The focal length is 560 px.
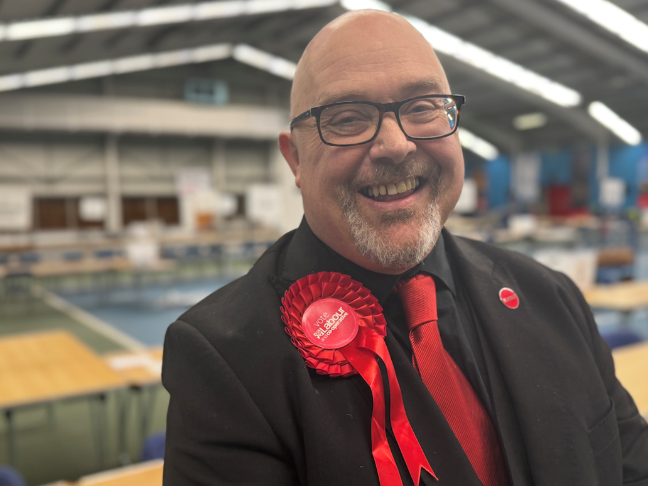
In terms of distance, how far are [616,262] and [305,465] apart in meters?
7.84

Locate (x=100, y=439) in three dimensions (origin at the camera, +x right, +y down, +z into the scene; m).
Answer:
(-1.37, 1.20, 3.48)

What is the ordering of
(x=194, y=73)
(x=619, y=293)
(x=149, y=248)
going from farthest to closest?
(x=194, y=73)
(x=149, y=248)
(x=619, y=293)

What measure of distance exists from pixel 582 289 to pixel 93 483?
4.52 m

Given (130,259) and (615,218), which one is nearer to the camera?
(130,259)

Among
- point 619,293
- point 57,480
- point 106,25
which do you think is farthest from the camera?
point 106,25

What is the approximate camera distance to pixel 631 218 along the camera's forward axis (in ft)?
53.4

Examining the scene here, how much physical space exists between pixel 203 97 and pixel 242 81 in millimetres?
2514

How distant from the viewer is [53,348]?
415cm

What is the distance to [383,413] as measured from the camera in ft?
2.87

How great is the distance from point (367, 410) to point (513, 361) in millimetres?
318

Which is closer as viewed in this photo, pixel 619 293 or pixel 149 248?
pixel 619 293

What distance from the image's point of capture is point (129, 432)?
423 cm

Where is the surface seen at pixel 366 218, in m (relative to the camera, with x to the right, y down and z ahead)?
(0.07, -0.04, 0.94)

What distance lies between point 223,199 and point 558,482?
18.3 m

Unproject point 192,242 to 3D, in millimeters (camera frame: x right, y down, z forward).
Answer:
(-3166, -23, 13597)

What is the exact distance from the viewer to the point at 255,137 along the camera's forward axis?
22.0 meters

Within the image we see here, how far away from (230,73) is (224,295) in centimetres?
2229

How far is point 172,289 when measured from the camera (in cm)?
1188

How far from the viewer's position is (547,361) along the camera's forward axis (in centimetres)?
106

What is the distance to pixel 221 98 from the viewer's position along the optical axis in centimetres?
2057

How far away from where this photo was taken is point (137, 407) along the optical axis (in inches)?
189

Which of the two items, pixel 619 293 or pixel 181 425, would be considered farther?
pixel 619 293
